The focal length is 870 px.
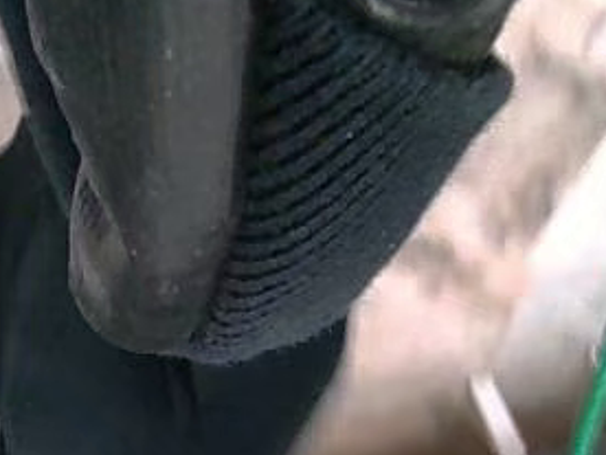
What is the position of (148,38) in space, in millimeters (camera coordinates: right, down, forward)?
(-13, -16, 75)

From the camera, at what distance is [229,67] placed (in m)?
0.076

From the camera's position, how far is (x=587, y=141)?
1040 mm

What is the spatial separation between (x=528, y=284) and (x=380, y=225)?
113.1 cm

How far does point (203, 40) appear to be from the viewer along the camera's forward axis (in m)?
0.075

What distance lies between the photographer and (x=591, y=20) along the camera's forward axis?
94.4 cm

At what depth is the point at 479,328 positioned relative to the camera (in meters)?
1.198

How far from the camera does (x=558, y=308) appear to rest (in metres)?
1.209

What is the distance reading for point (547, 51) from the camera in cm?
95.5

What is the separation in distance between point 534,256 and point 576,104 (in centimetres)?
21.4

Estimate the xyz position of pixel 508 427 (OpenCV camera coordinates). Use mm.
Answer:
(285, 280, 1208)

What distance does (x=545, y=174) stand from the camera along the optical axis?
1.054 metres

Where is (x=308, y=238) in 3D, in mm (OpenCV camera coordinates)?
(0, 1, 69)

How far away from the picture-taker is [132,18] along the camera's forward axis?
0.075 meters

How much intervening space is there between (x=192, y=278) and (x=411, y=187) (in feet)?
0.064
